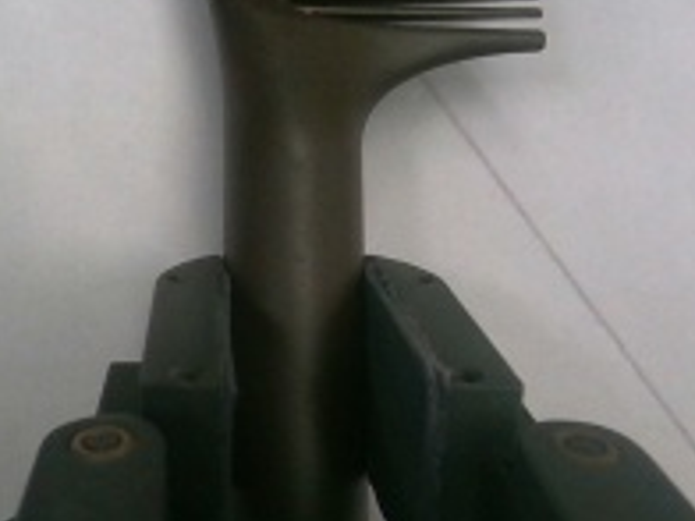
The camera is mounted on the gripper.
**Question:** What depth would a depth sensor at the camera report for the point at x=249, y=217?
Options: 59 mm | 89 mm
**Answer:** 89 mm

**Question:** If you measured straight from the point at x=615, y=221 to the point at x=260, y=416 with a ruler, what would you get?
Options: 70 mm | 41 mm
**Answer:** 70 mm

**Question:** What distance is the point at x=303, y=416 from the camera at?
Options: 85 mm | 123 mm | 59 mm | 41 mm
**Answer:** 85 mm

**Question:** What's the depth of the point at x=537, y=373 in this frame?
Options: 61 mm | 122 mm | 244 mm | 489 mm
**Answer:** 122 mm

